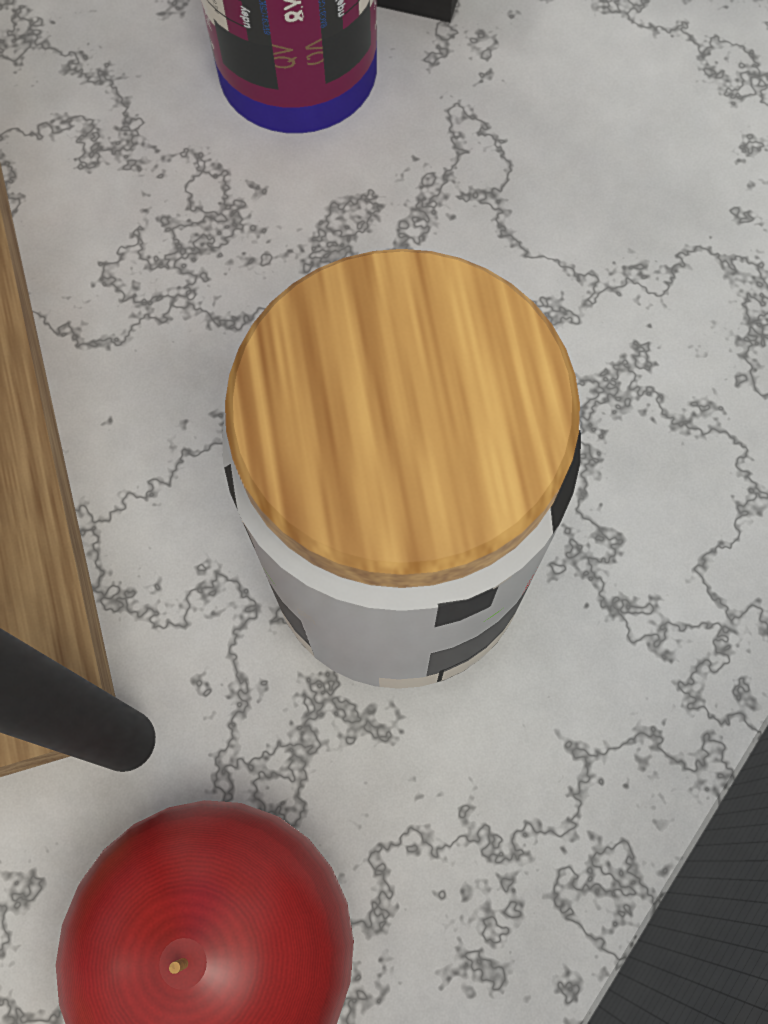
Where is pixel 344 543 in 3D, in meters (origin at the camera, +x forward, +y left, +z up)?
(0.215, 0.008, -0.006)

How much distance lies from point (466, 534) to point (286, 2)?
0.22 meters

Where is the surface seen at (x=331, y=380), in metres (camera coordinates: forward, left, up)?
(0.227, 0.011, 0.028)

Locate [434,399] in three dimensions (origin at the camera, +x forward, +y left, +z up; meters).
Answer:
(0.225, -0.011, 0.024)

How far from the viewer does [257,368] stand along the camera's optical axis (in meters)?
0.23

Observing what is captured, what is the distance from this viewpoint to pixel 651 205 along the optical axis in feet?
1.31

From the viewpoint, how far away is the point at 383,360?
9.00 inches

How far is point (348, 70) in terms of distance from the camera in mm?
388

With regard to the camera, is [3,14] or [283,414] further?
[3,14]

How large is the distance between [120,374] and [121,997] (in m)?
0.21

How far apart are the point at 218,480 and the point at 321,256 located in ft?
0.31

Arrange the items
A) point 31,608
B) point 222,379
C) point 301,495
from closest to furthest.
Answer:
point 301,495, point 31,608, point 222,379

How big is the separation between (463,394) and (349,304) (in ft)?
0.11

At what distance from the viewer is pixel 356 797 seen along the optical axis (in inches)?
12.98

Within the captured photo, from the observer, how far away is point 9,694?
0.692 feet

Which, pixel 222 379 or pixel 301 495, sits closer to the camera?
pixel 301 495

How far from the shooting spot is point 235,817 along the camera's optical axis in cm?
27.7

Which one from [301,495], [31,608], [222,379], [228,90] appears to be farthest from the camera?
[228,90]

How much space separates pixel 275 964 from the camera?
0.25 meters

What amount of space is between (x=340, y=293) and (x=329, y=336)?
11 mm

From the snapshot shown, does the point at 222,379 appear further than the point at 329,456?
Yes

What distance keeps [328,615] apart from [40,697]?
68 mm

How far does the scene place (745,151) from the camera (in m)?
0.41
